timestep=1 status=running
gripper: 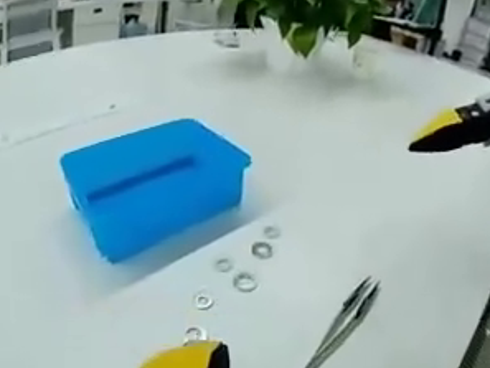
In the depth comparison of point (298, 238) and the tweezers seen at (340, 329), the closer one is the tweezers seen at (340, 329).
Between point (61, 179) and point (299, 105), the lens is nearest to point (61, 179).
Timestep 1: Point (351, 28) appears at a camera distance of 71.0 cm.
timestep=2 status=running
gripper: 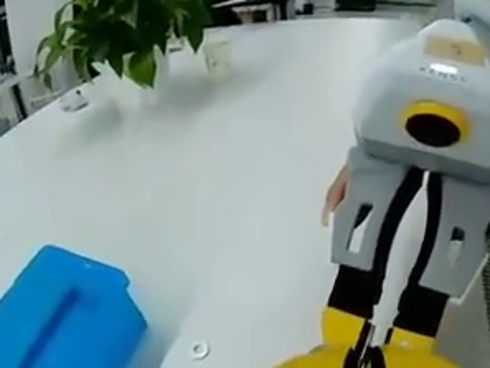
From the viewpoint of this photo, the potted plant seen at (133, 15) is 52.6 cm away.
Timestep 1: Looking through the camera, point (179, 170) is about 40.8 cm away.
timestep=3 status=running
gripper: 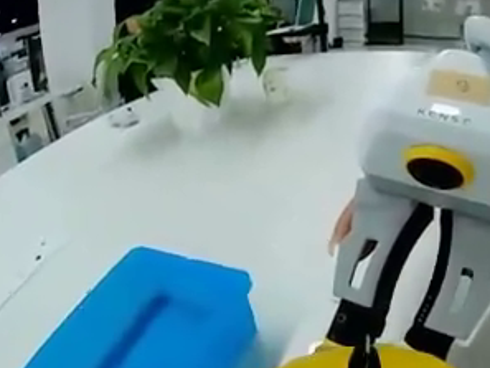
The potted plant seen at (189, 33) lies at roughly 58.1 cm from the camera.
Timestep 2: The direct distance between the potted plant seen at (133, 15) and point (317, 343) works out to 55.5 cm.
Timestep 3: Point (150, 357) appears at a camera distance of 24.5 cm.
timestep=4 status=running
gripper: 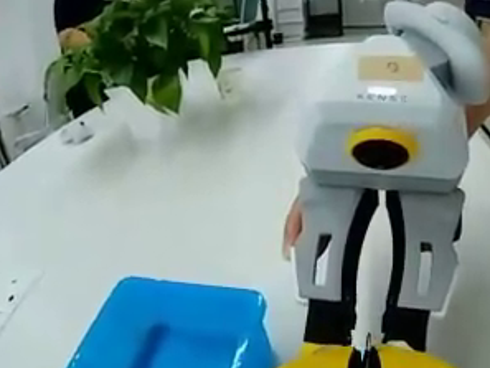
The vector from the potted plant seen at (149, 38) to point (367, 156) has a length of 50.7 cm.
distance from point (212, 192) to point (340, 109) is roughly 35.2 cm
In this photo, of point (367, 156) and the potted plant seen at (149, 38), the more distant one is the potted plant seen at (149, 38).
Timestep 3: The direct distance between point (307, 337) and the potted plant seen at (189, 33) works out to 53.2 cm.
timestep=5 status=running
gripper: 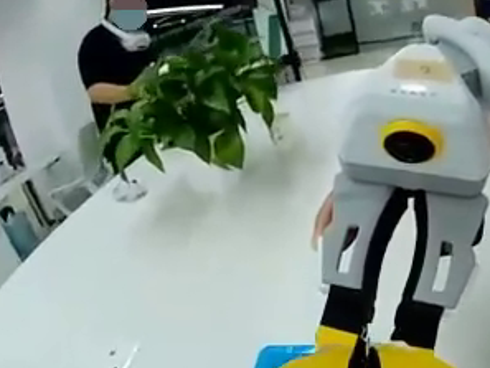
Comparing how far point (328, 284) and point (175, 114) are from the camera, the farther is point (175, 114).
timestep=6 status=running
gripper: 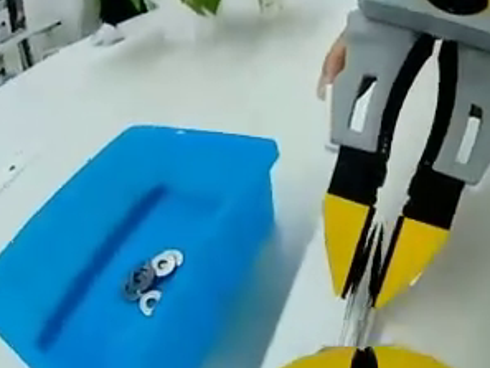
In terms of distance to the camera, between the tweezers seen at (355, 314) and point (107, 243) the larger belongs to point (107, 243).
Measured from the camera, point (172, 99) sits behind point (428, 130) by 13.2 cm.
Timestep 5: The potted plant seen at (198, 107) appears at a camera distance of 60.8 cm.
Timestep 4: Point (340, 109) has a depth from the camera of 12.4 cm.
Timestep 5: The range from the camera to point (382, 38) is 523.6 cm.
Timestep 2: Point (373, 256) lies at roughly 15.6 cm from the camera.
